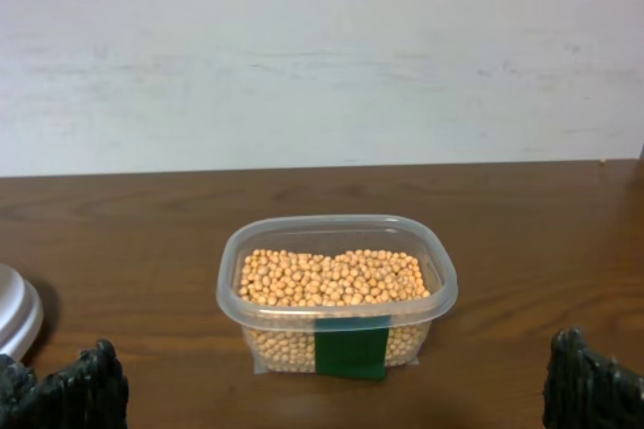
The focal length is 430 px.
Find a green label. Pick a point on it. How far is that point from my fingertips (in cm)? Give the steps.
Where the fingertips would meet: at (325, 389), depth ≈ 9.5 cm
Green label: at (348, 347), depth ≈ 27.4 cm
Forward = object depth − fingertip depth = 27.4 − 9.5 = 17.9 cm
Right of the fingertips ≈ 1.5 cm
Down from the fingertips ≈ 3.9 cm
Distance = √(forward² + right² + down²) = √(17.9² + 1.5² + 3.9²) = 18.4 cm
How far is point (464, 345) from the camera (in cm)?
32.3
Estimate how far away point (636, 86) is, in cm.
59.1
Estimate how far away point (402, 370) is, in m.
0.30
